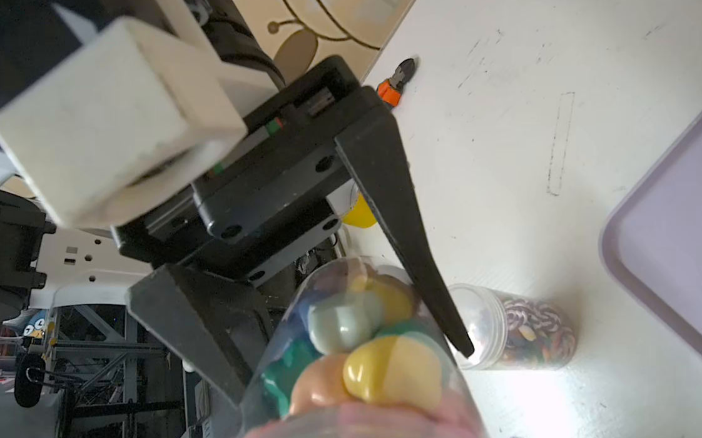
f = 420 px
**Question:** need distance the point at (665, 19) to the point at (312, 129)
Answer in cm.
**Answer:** Straight line: 34.2 cm.

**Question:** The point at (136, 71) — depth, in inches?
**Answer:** Around 2.4 in.

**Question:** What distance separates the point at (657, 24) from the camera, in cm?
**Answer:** I'd say 33.6 cm.

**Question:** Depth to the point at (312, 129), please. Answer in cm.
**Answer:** It's about 13.6 cm away.

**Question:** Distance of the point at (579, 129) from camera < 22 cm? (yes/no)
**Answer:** no

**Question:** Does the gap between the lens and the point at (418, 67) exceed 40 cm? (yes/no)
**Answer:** yes

